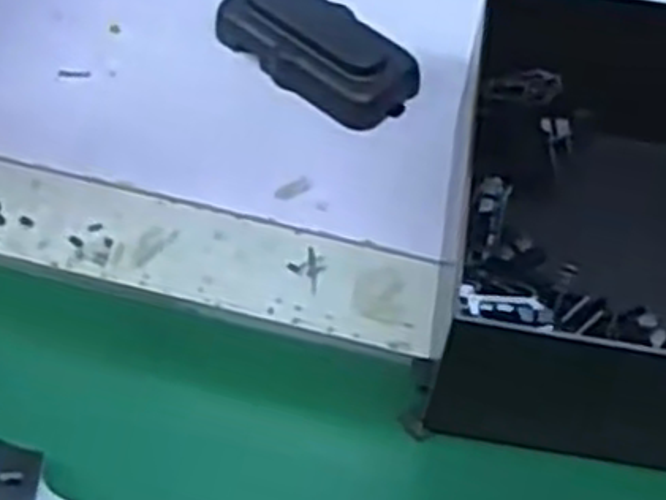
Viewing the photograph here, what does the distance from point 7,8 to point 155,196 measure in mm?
145

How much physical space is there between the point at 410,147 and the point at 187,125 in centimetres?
11.0

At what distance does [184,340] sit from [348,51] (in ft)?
0.54

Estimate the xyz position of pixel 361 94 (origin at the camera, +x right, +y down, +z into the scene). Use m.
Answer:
(0.014, -0.076, 0.507)

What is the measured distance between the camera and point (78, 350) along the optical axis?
0.49 metres

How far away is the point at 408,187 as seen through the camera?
49.0cm

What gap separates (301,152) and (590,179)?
142mm

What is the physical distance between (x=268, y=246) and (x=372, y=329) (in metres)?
0.06

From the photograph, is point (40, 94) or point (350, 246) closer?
point (350, 246)

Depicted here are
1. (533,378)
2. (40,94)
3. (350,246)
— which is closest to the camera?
(533,378)

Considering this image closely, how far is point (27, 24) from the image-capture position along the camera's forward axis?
0.54m

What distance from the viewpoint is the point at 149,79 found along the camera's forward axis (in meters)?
0.53

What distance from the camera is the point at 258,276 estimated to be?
460 mm

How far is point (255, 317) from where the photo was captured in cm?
44.7

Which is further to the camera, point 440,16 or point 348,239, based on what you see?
point 440,16

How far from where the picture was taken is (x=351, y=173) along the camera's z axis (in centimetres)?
49.4

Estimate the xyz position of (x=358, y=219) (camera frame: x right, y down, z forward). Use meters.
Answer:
(0.012, -0.014, 0.479)

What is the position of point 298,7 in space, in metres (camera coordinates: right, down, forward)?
(-0.018, -0.124, 0.535)

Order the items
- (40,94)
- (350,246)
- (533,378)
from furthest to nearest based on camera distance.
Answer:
(40,94), (350,246), (533,378)

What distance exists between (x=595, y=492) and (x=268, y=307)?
0.18 metres

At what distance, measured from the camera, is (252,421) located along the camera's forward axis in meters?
0.48

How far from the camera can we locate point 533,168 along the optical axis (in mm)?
491

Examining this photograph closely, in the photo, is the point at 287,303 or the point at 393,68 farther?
the point at 393,68
